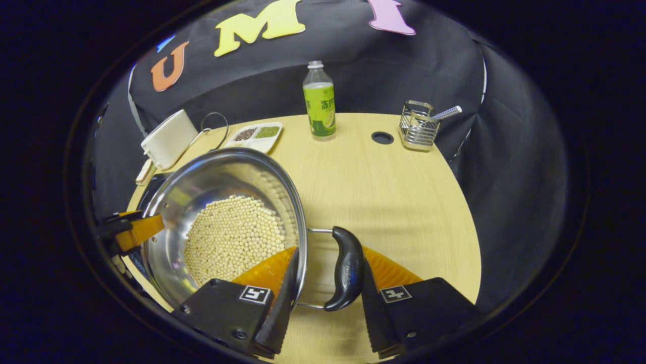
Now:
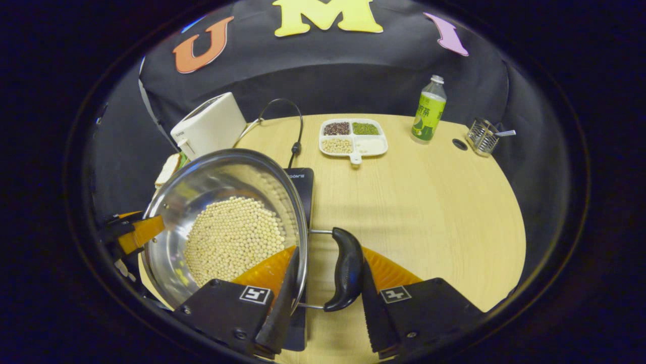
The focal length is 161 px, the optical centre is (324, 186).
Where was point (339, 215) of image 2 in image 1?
hidden
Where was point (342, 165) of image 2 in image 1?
hidden
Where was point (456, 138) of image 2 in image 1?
[380, 131]
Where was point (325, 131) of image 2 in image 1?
[235, 138]
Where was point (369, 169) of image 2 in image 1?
hidden
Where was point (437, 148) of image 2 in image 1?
[338, 143]
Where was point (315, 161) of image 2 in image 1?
hidden
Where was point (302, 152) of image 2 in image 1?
hidden
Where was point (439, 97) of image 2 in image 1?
[318, 84]
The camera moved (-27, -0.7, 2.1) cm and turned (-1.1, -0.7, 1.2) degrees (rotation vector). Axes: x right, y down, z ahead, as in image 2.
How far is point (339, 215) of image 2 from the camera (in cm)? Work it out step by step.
Match in image 1: hidden, so can't triangulate
Depth by eye ≈ 26.5 cm
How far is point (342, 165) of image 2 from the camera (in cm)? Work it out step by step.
Match in image 1: hidden, so can't triangulate
Depth by eye ≈ 33.5 cm
